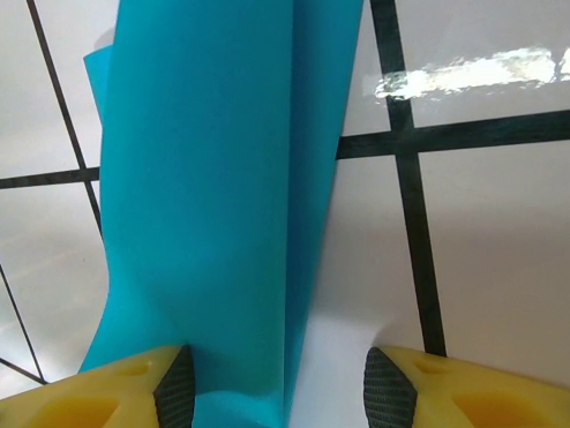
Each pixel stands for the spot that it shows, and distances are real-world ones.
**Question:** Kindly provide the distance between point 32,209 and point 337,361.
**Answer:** 12.7cm

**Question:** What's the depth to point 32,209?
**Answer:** 16.4cm

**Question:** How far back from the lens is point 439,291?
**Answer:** 7.9cm

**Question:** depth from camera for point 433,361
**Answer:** 8.1cm

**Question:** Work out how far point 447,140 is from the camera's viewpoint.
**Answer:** 6.9cm

